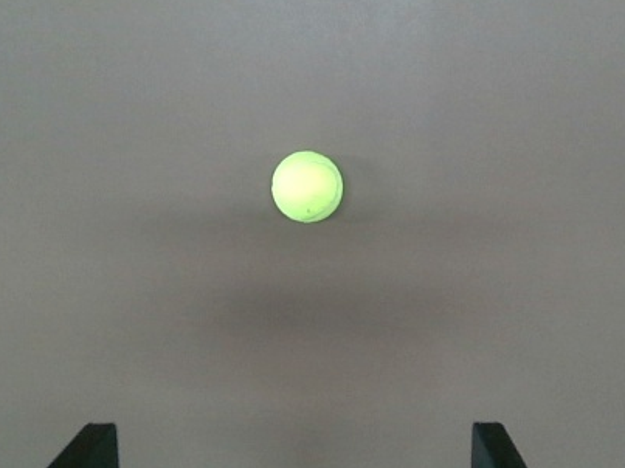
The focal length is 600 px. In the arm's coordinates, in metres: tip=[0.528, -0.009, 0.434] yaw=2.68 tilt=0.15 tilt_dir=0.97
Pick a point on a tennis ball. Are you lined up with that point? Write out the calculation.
Tennis ball: pixel (307, 185)
Spot straight below the gripper: (332, 173)
Gap right in the picture ≈ -0.021 m
Gap up in the picture ≈ -0.008 m
Picture right, in the arm's axes = (cos(yaw), sin(yaw)) = (cos(2.68), sin(2.68)) = (-0.895, 0.445)
Picture up, in the arm's axes = (-sin(yaw), cos(yaw)) = (-0.445, -0.895)
Move = gap right · picture right + gap up · picture up = -0.021 · (-0.895, 0.445) + (-0.008) · (-0.445, -0.895) = (0.022, -0.002) m
Target = tip + move = (0.528, -0.009) + (0.022, -0.002) = (0.550, -0.011) m
Distance to move = √(0.022² + (-0.002)²) = 0.022 m
Lined up (within 0.02 m)? 0.022 ≥ 0.02, so no
